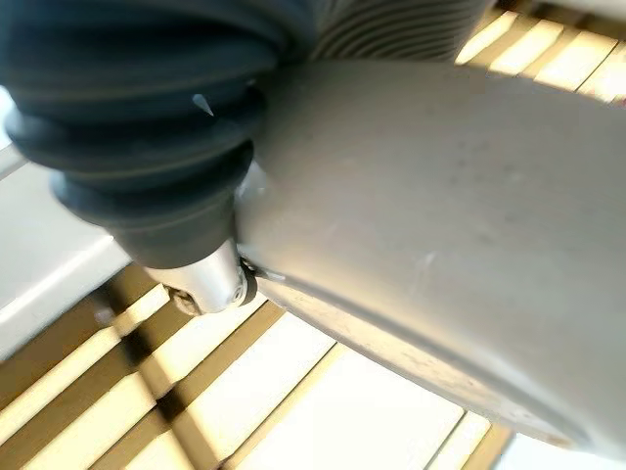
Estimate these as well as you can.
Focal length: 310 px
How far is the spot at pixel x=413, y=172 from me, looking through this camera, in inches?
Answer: 2.9 in
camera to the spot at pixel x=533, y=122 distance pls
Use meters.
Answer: 0.063 m
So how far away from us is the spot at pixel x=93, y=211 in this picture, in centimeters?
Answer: 7.3 cm
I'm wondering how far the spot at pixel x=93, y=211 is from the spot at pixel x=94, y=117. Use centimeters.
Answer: 2.5 cm
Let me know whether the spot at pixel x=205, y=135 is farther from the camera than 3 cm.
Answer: yep
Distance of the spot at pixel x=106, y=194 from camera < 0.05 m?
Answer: nope
